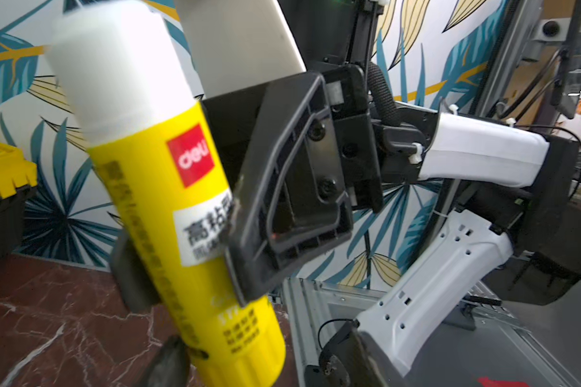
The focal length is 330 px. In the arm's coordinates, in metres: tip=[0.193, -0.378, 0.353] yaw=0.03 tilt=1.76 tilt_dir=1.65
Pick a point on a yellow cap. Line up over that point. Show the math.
Yellow cap: at (240, 378)
Where the gripper would land: (267, 345)
Error right in the image ≈ -0.007 m
Error up in the image ≈ -0.016 m
Image right, in the arm's axes = (cos(yaw), sin(yaw)) = (cos(0.03), sin(0.03)) = (1.000, 0.030)
Image up, in the arm's axes = (-sin(yaw), cos(yaw)) = (-0.030, 1.000)
Move = error right × image right + error up × image up = -0.007 × (1.000, 0.030) + (-0.016) × (-0.030, 1.000) = (-0.007, -0.016) m
New position = tip + move = (0.193, -0.378) + (-0.007, -0.016) = (0.186, -0.394) m
Distance to move = √((-0.007)² + (-0.016)²) = 0.017 m
Lined up to begin with (within 0.02 m)? 0.017 < 0.02, so yes
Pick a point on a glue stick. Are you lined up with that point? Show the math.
Glue stick: at (111, 56)
Where the gripper would land: (267, 345)
Error right in the image ≈ -0.044 m
Error up in the image ≈ -0.019 m (measured in the arm's xy plane; from this camera angle, the point appears above the landing spot)
Image right, in the arm's axes = (cos(yaw), sin(yaw)) = (cos(0.03), sin(0.03)) = (1.000, 0.030)
Image up, in the arm's axes = (-sin(yaw), cos(yaw)) = (-0.030, 1.000)
Move = error right × image right + error up × image up = -0.044 × (1.000, 0.030) + (-0.019) × (-0.030, 1.000) = (-0.043, -0.020) m
New position = tip + move = (0.193, -0.378) + (-0.043, -0.020) = (0.150, -0.398) m
Distance to move = √((-0.043)² + (-0.020)²) = 0.047 m
Lined up (within 0.02 m)? 0.047 ≥ 0.02, so no
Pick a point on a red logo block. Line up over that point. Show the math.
Red logo block: at (189, 147)
Where the gripper would land: (267, 345)
Error right in the image ≈ -0.028 m
Error up in the image ≈ -0.015 m (measured in the arm's xy plane; from this camera angle, the point appears above the landing spot)
Image right, in the arm's axes = (cos(yaw), sin(yaw)) = (cos(0.03), sin(0.03)) = (1.000, 0.030)
Image up, in the arm's axes = (-sin(yaw), cos(yaw)) = (-0.030, 1.000)
Move = error right × image right + error up × image up = -0.028 × (1.000, 0.030) + (-0.015) × (-0.030, 1.000) = (-0.028, -0.016) m
New position = tip + move = (0.193, -0.378) + (-0.028, -0.016) = (0.165, -0.394) m
Distance to move = √((-0.028)² + (-0.016)²) = 0.032 m
Lined up to begin with (within 0.02 m)? 0.032 ≥ 0.02, so no
